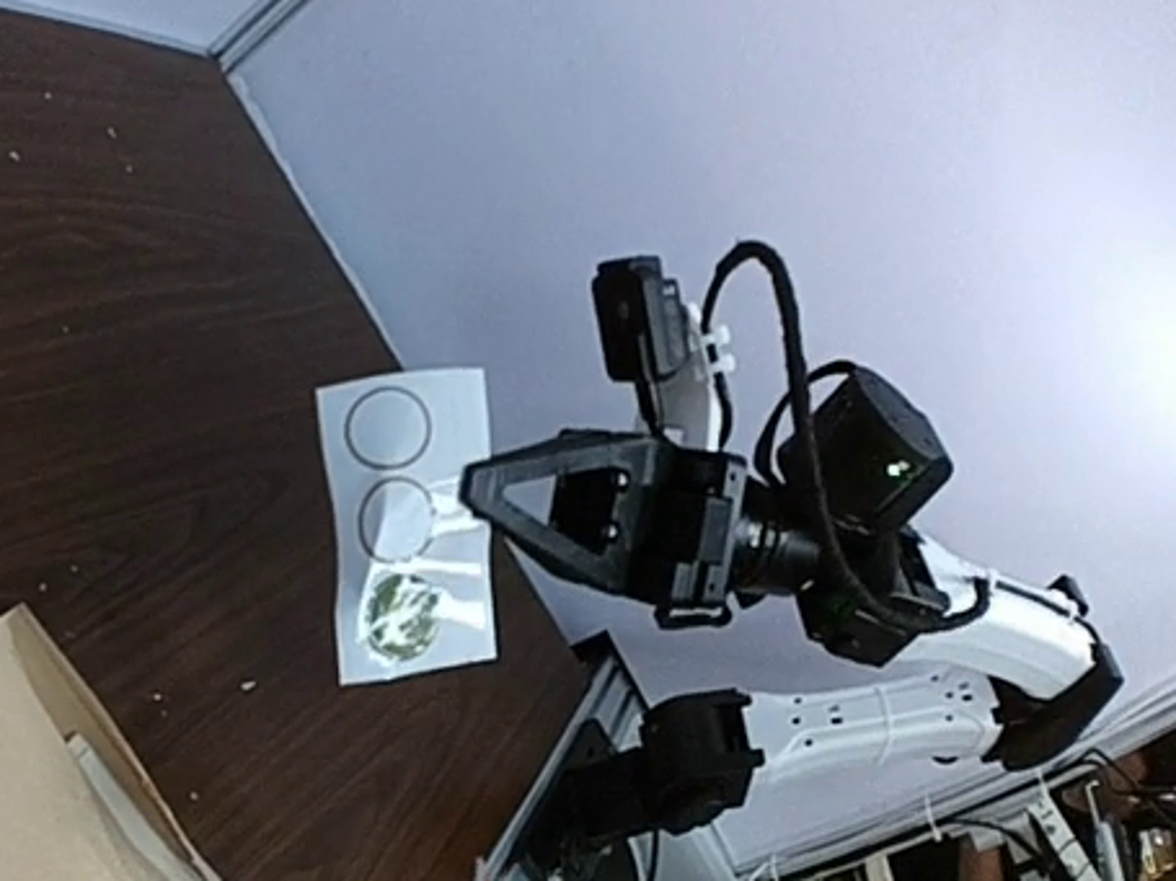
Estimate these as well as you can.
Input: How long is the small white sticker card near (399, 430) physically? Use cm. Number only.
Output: 11.2
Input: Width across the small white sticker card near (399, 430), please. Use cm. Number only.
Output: 5.4
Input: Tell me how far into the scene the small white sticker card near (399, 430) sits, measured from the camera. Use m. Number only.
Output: 0.322
